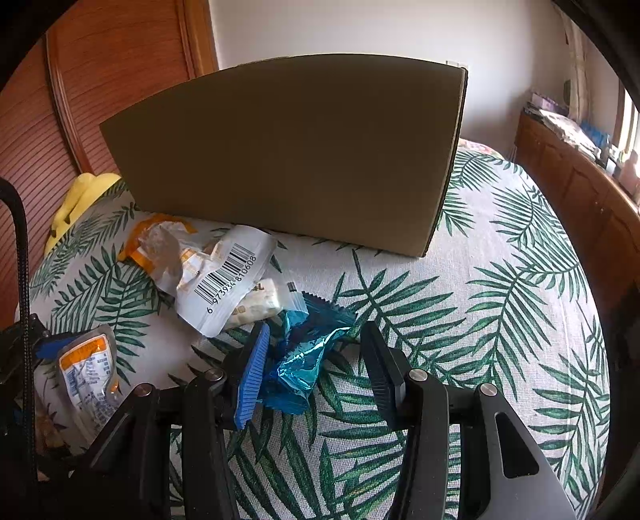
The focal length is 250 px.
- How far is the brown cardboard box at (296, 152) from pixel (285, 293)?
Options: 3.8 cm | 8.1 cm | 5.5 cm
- 8.1 cm
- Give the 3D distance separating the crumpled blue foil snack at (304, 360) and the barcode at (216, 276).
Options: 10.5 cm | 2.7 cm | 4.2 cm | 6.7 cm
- 6.7 cm
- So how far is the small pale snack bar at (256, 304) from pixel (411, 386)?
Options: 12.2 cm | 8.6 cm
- 8.6 cm
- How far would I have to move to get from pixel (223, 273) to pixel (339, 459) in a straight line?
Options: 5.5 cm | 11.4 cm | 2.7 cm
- 11.4 cm
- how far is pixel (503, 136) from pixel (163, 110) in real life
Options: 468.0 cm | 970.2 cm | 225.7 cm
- 225.7 cm
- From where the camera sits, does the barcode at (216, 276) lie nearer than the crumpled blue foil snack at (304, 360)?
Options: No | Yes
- No
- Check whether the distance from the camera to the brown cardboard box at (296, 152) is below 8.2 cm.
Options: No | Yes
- No
